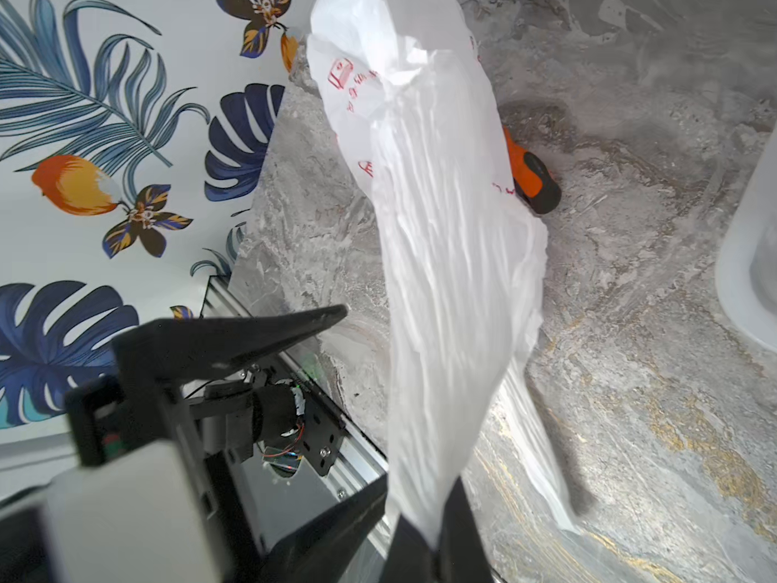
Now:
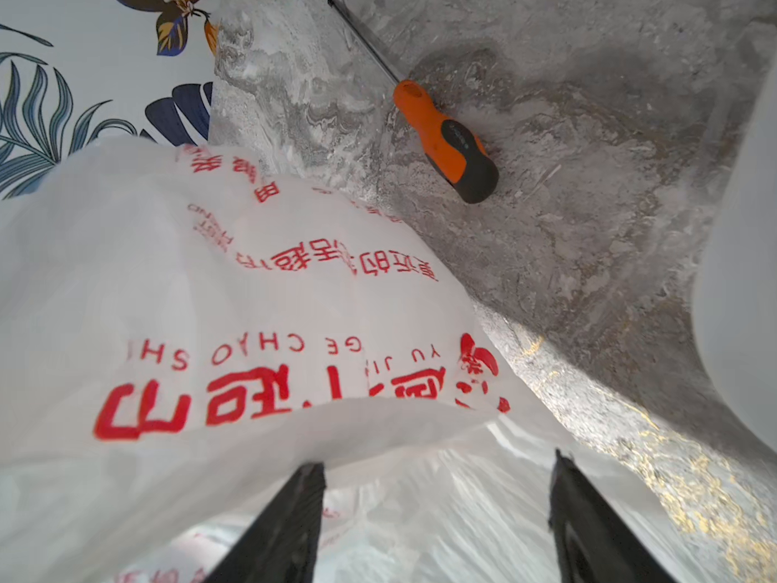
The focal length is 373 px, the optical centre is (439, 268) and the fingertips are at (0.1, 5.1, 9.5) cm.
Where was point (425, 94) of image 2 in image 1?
[507, 130]
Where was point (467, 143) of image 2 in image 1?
[542, 170]
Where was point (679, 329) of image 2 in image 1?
[682, 311]
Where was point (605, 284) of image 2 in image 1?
[633, 279]
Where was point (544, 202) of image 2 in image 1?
[592, 219]
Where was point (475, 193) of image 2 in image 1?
[544, 206]
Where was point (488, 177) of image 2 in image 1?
[555, 196]
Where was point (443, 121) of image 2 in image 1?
[525, 151]
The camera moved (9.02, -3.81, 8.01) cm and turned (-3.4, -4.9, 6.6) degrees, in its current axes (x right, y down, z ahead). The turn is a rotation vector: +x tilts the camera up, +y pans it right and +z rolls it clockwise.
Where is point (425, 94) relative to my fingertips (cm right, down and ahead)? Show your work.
Match in image 1: (507, 130)
Lens distortion: small
Corrected for the turn = (507, 130) rotated by (3.4, 4.9, -6.6) degrees = (524, 92)
Disparity in x = 524 - 425 = 99 px
Pixels from centre = 524 - 439 = 85 px
Depth = (focal length * move right - pixels from centre * move ahead) / disparity = (373 * 9.02 - 85 * 8.01) / 99 = (3364.46 - 680.85) / 99 = 2683.61 / 99 = 27.1 cm
Right of the camera ≈ -1.0 cm
Down from the camera ≈ -11.8 cm
Offset = (right, down, depth) - fingertips = (-1.0, -11.8, 27.1) - (0.1, 5.1, 9.5) = (-1.1, -16.9, 17.6) cm
Would closing now pinch that exact spot? no
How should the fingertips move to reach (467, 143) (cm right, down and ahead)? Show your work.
Match in image 1: (542, 170)
Lens distortion: small
Corrected for the turn = (542, 170) rotated by (3.4, 4.9, -6.6) degrees = (566, 129)
Disparity in x = 566 - 467 = 99 px
Pixels from centre = 566 - 439 = 127 px
Depth = (focal length * move right - pixels from centre * move ahead) / disparity = (373 * 9.02 - 127 * 8.01) / 99 = (3364.46 - 1017.27) / 99 = 2347.19 / 99 = 23.7 cm
Right of the camera ≈ 1.8 cm
Down from the camera ≈ -7.4 cm
Offset = (right, down, depth) - fingertips = (1.8, -7.4, 23.7) - (0.1, 5.1, 9.5) = (1.7, -12.5, 14.2) cm
Would closing now pinch that exact spot? no
